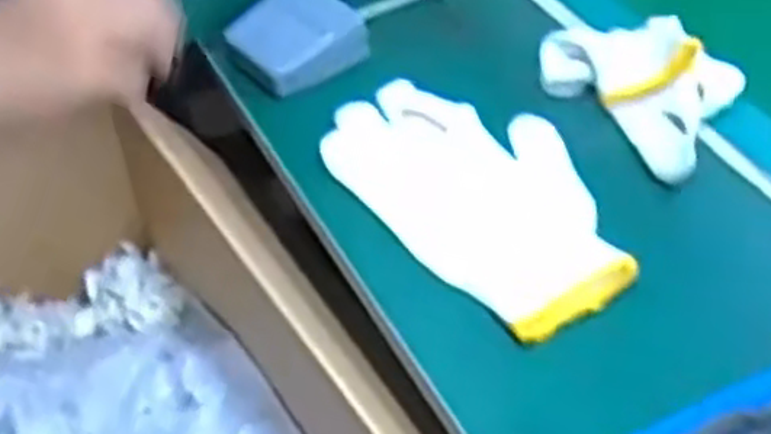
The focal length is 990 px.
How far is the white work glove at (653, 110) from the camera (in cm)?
67.5
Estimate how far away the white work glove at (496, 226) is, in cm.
62.4
